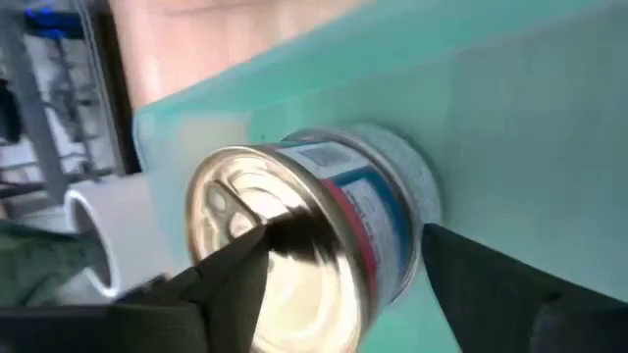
depth margin the surface at [523, 217] over the surface at [345, 304]: 1 inch
depth of the surface at [171, 75]: 10 inches
range to the surface at [559, 324]: 2 inches
the surface at [548, 226] range from camera: 5 inches
